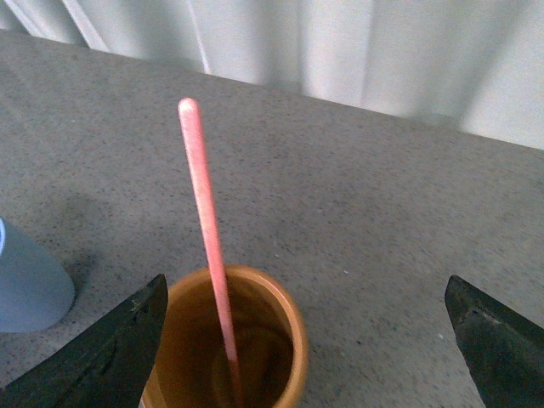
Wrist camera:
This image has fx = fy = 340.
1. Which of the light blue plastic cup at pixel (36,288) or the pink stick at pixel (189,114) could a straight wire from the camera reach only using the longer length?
the light blue plastic cup
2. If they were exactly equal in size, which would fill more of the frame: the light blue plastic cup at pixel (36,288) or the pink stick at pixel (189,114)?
the pink stick
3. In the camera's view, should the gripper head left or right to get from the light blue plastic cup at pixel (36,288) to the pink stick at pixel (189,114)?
right
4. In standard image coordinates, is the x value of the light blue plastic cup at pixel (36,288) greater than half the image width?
no
